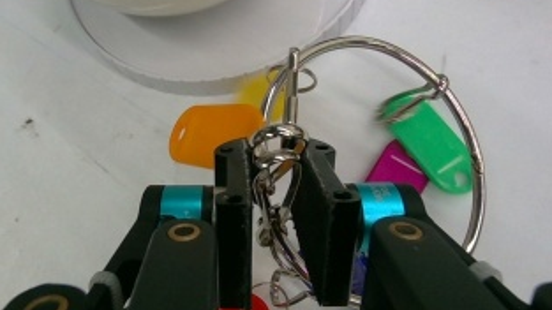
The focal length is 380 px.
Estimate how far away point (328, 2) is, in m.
0.18
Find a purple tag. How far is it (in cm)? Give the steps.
Location: (395, 169)
Edge pixels: (378, 158), (423, 186)
Size in the image = √((423 - 378)² + (186 - 158)²) = 53 px
True size ≈ 2.1 cm
Distance = focal length · true size / size in the image = 380 · 2.1 / 53 = 15.1 cm
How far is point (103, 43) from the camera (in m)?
0.20
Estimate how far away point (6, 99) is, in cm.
21.2
